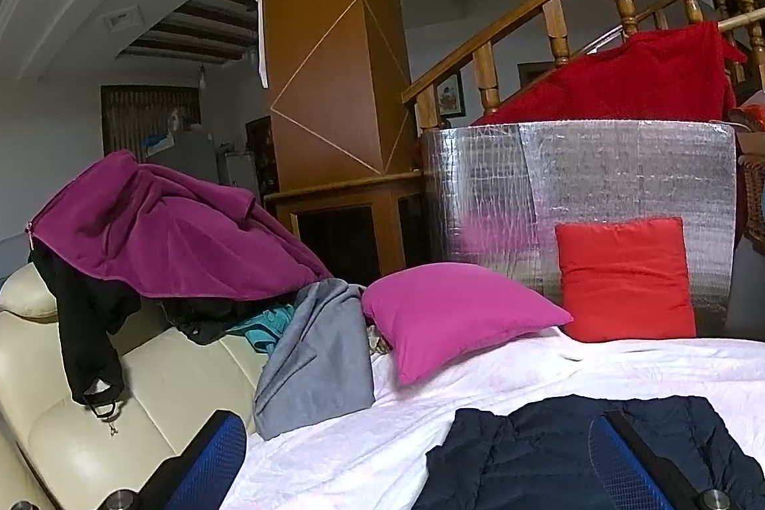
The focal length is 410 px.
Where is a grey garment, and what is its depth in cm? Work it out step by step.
Location: (317, 376)
Endpoints: (266, 363), (369, 349)
Apparent span = sqrt((369 - 266)^2 + (363 - 349)^2) = 104 px
Real span: about 23.1 cm
Depth = focal length * real span / apparent span = 410 * 23.1 / 104 = 91.1 cm
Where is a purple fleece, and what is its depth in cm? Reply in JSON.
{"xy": [166, 233], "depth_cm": 68.2}
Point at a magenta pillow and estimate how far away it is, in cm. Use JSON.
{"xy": [438, 313], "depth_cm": 82.8}
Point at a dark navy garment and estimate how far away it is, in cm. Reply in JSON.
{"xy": [512, 498], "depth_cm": 45.0}
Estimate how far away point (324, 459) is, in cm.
67.3
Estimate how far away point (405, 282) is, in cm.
92.3
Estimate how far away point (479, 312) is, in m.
0.830
